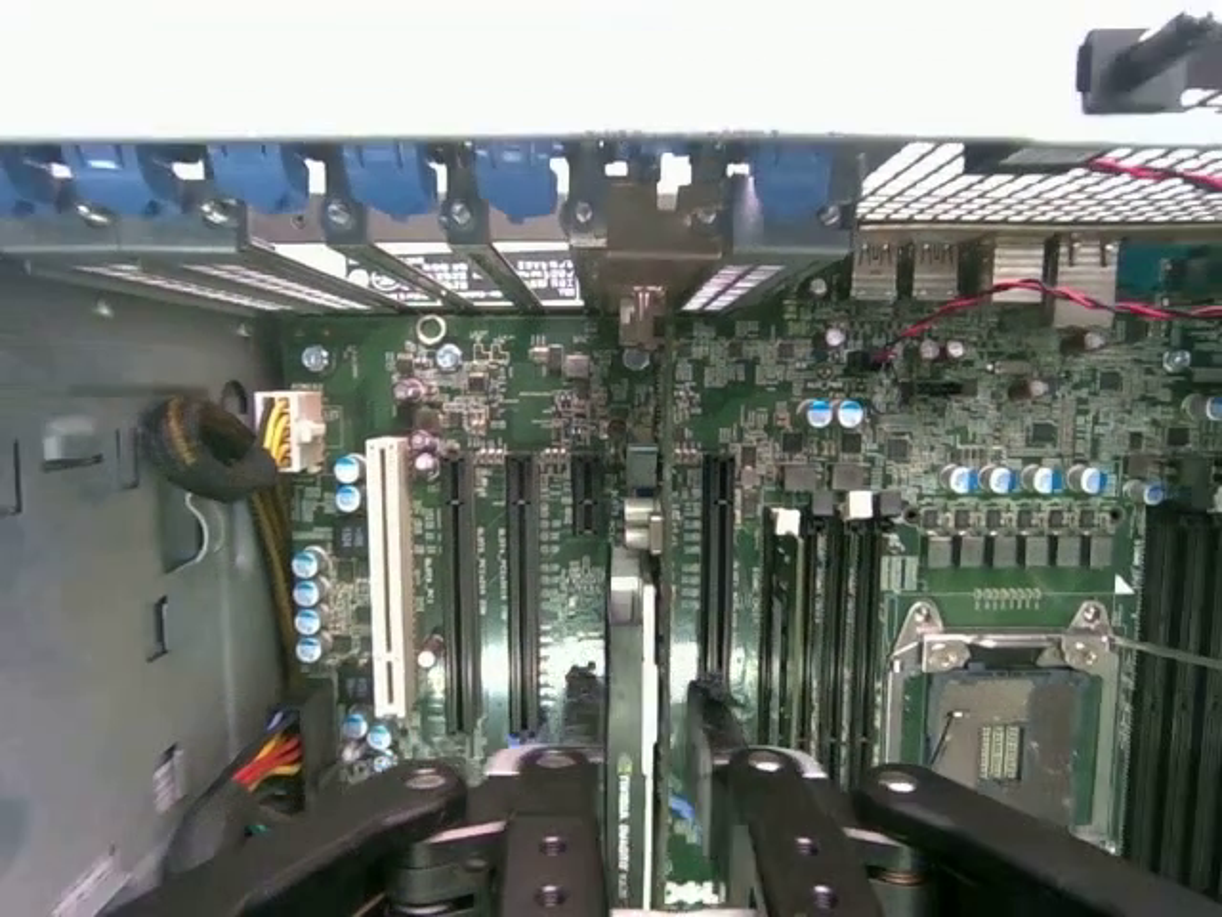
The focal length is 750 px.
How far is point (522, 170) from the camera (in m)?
0.111
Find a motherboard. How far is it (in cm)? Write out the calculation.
Position in the image: (888, 533)
Edges: (298, 624), (1142, 570)
Span in pixels = √((1142 − 298)² + (624 − 570)²) = 846 px
Real span ≈ 27.1 cm
Distance from the camera = focal length × real span / span in pixels = 750 × 27.1 / 846 = 24.0 cm
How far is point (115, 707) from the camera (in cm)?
16.8
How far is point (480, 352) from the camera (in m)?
0.234
